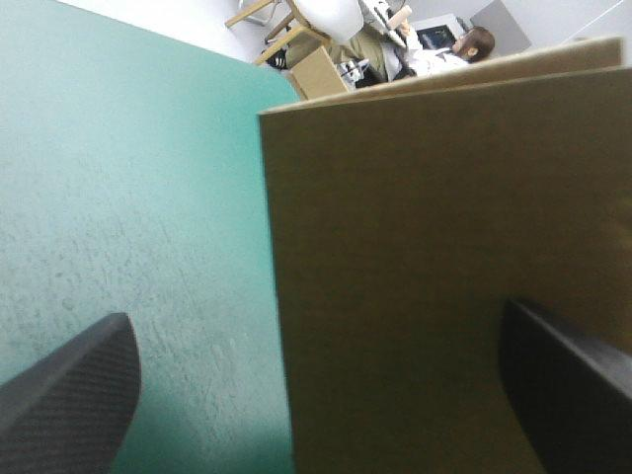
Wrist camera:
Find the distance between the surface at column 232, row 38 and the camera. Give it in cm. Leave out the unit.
277.3
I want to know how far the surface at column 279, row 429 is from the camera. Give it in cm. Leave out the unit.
44.0
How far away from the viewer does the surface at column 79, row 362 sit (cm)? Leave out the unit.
9.3
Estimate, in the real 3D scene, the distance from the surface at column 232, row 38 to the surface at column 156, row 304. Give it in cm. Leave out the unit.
260.5
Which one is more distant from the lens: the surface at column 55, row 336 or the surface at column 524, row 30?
surface at column 524, row 30
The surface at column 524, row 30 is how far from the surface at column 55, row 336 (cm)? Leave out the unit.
395.9
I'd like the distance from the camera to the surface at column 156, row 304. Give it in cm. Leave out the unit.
41.9
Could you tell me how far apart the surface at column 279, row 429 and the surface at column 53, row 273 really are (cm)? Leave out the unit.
23.3
